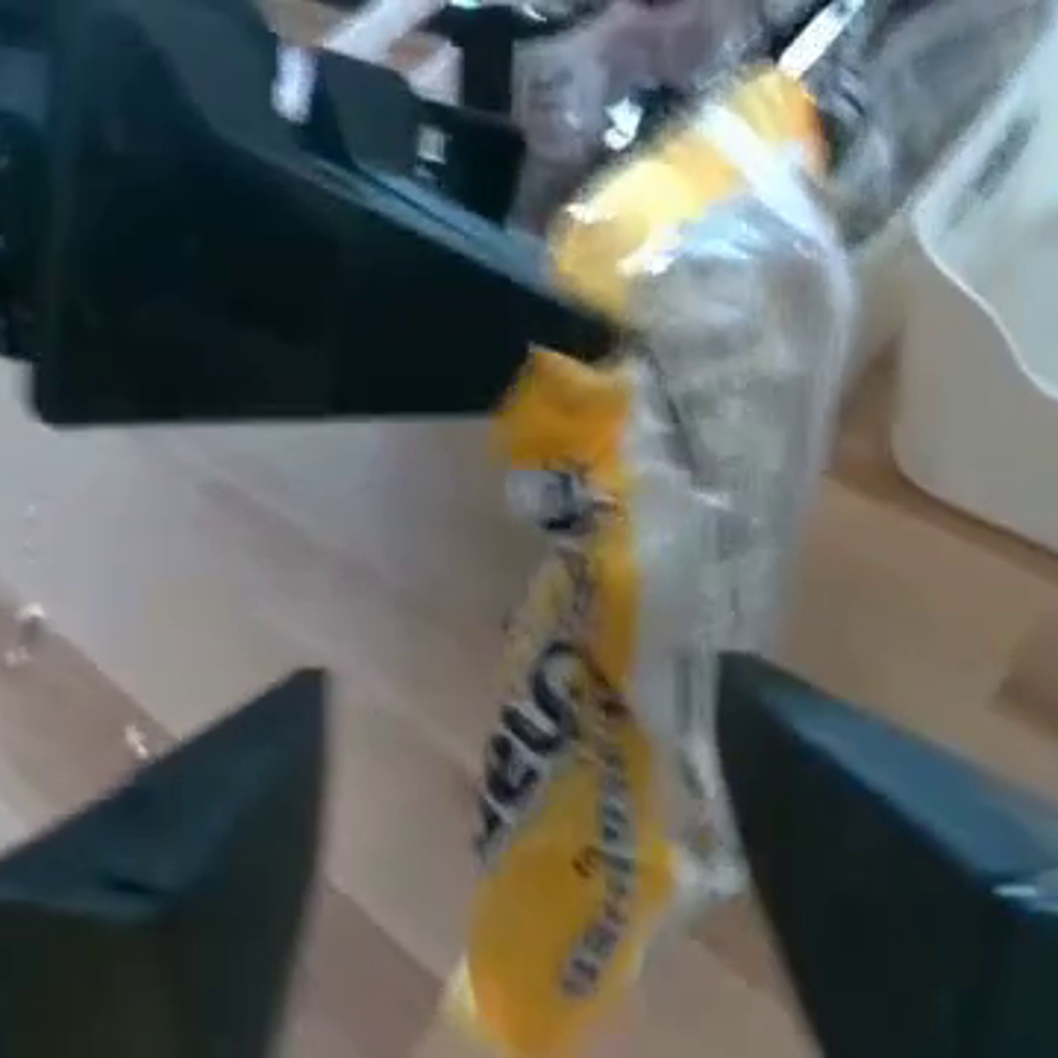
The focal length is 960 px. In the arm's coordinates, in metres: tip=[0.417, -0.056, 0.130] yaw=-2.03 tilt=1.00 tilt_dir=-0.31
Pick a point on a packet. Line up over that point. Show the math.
Packet: at (653, 589)
Going straight down, the gripper lands at: (546, 756)
Offset right in the picture ≈ 0.016 m
Offset up in the picture ≈ 0.012 m
Picture right, in the arm's axes = (cos(yaw), sin(yaw)) = (cos(-2.03), sin(-2.03)) = (-0.443, -0.896)
Picture up, in the arm's axes = (-sin(yaw), cos(yaw)) = (0.896, -0.443)
Move = offset right · picture right + offset up · picture up = 0.016 · (-0.443, -0.896) + 0.012 · (0.896, -0.443) = (0.004, -0.020) m
Target = tip + move = (0.417, -0.056) + (0.004, -0.020) = (0.421, -0.076) m
Length of the move = √(0.004² + (-0.020)²) = 0.02040 m
Lined up to begin with (within 0.02 m)? 0.02040 ≥ 0.02, so no
